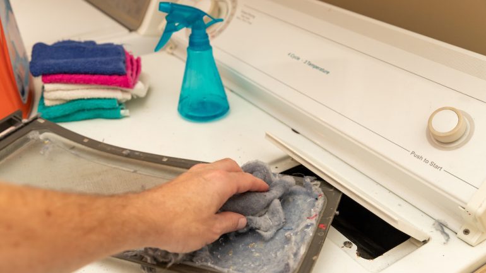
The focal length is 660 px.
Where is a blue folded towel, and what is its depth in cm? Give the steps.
Position in the image: (78, 58)
Edge pixels: (31, 58), (125, 59)
Apparent span = √((125 - 31)² + (59 - 58)²) = 94 px
True span ≈ 14.8 cm
Distance = focal length × true span / apparent span = 660 × 14.8 / 94 = 103.9 cm
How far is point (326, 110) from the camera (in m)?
0.955
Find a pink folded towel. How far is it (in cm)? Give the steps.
Position in the image: (101, 79)
Edge pixels: (43, 81), (139, 72)
Apparent span = √((139 - 43)² + (81 - 72)²) = 96 px
True span ≈ 15.1 cm
Distance = focal length × true span / apparent span = 660 × 15.1 / 96 = 103.8 cm
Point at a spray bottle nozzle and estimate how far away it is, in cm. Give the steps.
Position in the image: (182, 20)
Edge pixels: (166, 23), (222, 19)
Apparent span = √((222 - 166)² + (23 - 19)²) = 56 px
True span ≈ 8.3 cm
Distance = focal length × true span / apparent span = 660 × 8.3 / 56 = 97.8 cm
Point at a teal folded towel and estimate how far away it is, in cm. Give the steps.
Position in the image: (82, 110)
Edge pixels: (37, 111), (127, 110)
Apparent span = √((127 - 37)² + (111 - 110)²) = 90 px
True span ≈ 14.1 cm
Distance = focal length × true span / apparent span = 660 × 14.1 / 90 = 103.4 cm
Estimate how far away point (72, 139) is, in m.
0.976
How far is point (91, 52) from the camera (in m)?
1.072
